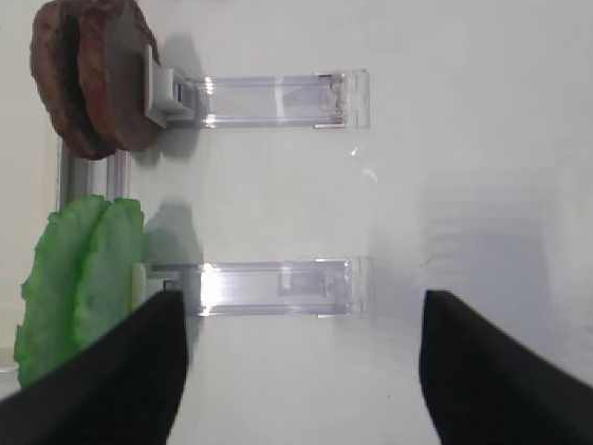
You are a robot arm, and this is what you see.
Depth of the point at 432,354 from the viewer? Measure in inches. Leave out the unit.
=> 4.4
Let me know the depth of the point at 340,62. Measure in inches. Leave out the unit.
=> 13.7
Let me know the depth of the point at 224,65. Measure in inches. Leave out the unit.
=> 14.0
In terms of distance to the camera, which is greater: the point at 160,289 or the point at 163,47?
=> point at 163,47
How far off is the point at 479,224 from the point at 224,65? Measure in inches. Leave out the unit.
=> 7.9
